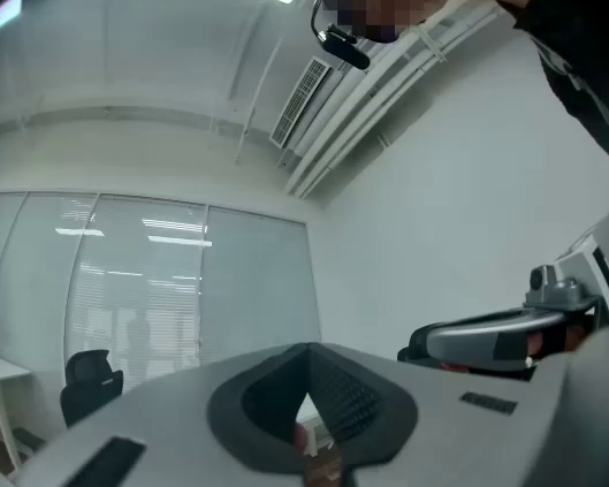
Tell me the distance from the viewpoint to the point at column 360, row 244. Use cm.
168.8cm
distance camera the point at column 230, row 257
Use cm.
145.8cm
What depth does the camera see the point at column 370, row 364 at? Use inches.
2.8in
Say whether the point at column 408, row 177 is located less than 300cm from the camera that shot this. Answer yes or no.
yes
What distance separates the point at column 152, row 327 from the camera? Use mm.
904mm
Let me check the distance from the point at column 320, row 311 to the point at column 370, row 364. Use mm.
1696mm
